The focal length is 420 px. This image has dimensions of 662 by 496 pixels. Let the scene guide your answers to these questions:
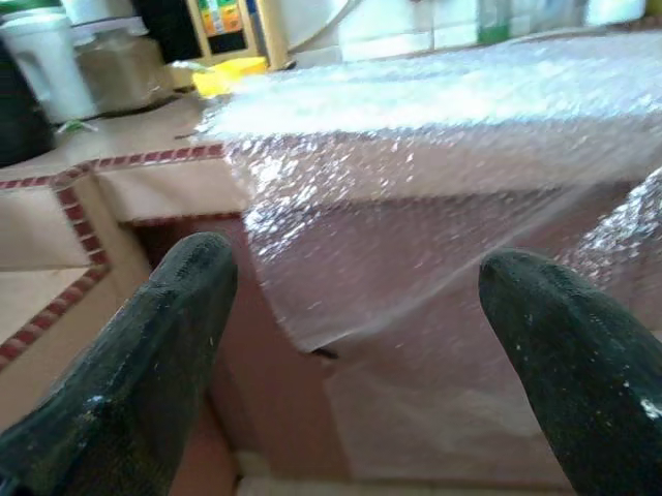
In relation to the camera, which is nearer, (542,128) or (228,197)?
(542,128)

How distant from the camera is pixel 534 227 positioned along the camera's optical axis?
0.405 meters

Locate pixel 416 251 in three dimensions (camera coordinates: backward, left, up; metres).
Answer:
(-0.439, -0.086, -0.005)

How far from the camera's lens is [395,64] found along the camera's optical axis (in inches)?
19.16

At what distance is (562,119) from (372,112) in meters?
0.161

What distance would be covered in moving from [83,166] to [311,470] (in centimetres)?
69.7

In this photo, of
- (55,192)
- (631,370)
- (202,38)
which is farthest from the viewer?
(202,38)

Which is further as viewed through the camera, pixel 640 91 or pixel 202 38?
pixel 202 38

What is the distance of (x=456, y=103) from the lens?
37.0 centimetres

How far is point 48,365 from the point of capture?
1.338 ft

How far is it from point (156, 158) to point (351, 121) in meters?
0.221

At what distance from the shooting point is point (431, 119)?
371 millimetres

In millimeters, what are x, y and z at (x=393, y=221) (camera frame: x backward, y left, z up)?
(-426, -61, 26)

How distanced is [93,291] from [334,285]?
0.890 feet

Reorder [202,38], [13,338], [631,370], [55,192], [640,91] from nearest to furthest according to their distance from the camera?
[631,370], [640,91], [13,338], [55,192], [202,38]

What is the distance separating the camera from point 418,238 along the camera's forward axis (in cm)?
43.1

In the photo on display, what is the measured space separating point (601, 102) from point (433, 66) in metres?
0.178

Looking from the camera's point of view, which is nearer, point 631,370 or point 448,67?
point 631,370

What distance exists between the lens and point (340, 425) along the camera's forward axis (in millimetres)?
719

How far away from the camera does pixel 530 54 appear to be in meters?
0.433

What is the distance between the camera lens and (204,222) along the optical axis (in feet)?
1.664

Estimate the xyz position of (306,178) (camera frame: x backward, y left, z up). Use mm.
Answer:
(-419, 27, 69)

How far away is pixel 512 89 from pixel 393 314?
0.263 m
